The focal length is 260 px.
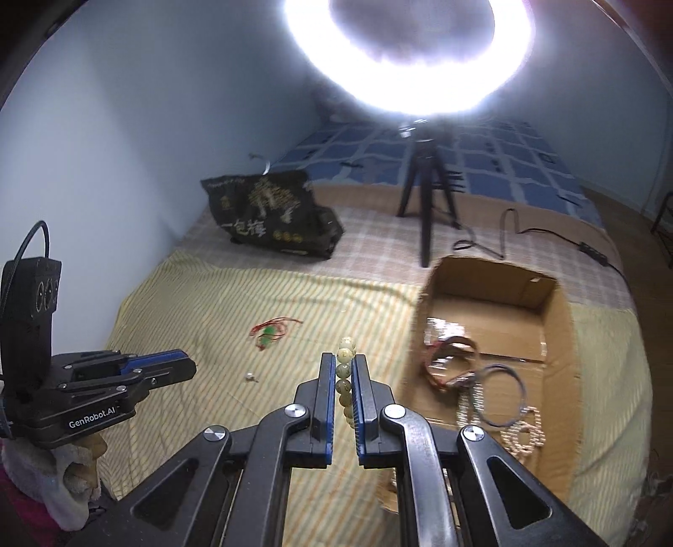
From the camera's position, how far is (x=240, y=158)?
66.4 cm

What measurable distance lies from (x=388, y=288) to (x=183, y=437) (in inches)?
13.39

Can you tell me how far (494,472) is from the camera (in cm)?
5.0

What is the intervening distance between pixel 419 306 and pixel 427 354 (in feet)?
0.176

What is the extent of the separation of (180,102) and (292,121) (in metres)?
0.501

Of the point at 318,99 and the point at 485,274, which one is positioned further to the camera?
the point at 318,99

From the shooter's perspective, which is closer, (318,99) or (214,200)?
(214,200)

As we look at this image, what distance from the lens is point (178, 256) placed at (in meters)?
0.471

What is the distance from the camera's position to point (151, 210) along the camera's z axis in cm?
45.3

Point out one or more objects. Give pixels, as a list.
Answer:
- cream bead bracelet (345,381)
- box (564,336)

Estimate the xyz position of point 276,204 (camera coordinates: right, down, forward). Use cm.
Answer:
(-9.2, -13.2, 36.4)

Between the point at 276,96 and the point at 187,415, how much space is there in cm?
95.5

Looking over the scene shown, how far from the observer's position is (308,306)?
1.147 ft

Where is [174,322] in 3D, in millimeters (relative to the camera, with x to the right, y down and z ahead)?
(-277, 51, 371)

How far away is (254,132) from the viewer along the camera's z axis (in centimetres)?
67.8

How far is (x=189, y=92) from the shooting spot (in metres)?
0.418

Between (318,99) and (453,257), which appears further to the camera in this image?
(318,99)

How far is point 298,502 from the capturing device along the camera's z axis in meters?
0.196
